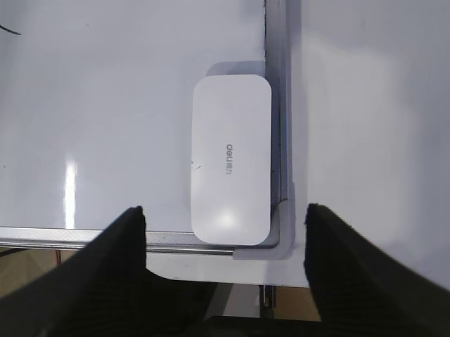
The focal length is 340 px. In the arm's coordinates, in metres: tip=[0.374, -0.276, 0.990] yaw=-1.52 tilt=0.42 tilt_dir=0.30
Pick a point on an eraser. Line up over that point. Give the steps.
Eraser: pixel (231, 158)
Where the gripper would land: (240, 186)
Error right in the picture: about -0.007 m
Error up in the picture: about 0.021 m
Picture right, in the arm's axes = (cos(yaw), sin(yaw)) = (cos(-1.52), sin(-1.52)) = (0.051, -0.999)
Picture up, in the arm's axes = (-sin(yaw), cos(yaw)) = (0.999, 0.051)
Move = error right * picture right + error up * picture up = -0.007 * (0.051, -0.999) + 0.021 * (0.999, 0.051) = (0.021, 0.008) m
New position = tip + move = (0.374, -0.276) + (0.021, 0.008) = (0.395, -0.268) m
Distance to move = sqrt(0.021^2 + 0.008^2) = 0.022 m
Lined up to begin with (within 0.02 m)? 0.022 >= 0.02, so no
